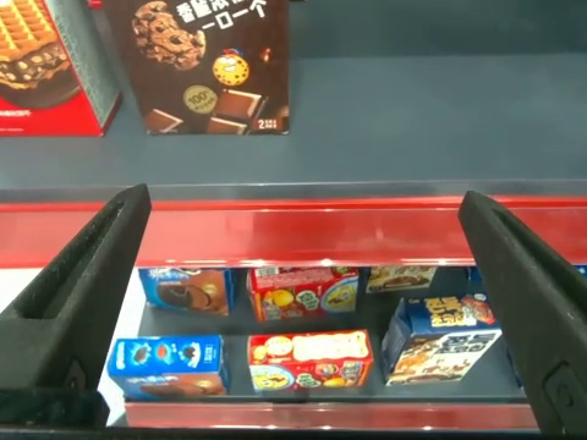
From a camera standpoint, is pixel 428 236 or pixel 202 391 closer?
pixel 428 236

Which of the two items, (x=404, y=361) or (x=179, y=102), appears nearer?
(x=179, y=102)

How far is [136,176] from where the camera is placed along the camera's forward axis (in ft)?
0.699

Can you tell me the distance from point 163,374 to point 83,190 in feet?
0.978

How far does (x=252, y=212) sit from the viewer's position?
21.0 centimetres

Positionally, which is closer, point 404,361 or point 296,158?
point 296,158

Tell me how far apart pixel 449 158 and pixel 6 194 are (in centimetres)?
24.3

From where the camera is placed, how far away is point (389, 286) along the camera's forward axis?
1.917 feet

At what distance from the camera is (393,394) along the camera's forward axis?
0.495 metres

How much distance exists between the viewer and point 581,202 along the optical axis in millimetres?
217

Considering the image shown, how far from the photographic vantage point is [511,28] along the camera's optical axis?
31.9 centimetres

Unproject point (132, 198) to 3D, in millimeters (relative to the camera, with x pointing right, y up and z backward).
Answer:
(-46, 6, -112)

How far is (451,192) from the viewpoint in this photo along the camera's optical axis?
0.709ft

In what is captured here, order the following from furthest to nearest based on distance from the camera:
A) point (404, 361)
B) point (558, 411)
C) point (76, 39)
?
point (404, 361), point (76, 39), point (558, 411)

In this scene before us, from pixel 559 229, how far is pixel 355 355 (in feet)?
0.950

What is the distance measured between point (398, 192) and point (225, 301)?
1.260 feet

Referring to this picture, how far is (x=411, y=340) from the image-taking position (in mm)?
418

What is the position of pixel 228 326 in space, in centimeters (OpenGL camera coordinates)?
(-9.2, -15.0, -55.1)

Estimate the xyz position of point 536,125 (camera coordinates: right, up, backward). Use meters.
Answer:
(0.145, 0.057, -0.245)

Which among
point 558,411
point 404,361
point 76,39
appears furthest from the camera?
point 404,361

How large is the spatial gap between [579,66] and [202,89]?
0.261 m

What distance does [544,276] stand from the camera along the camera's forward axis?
9.3 centimetres

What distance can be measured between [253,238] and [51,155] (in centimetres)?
12.7
